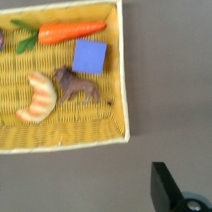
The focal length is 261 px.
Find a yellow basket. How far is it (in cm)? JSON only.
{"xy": [120, 66], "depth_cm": 49.9}
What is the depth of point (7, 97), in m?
0.585
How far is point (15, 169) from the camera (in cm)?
61.1
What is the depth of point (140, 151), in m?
0.595
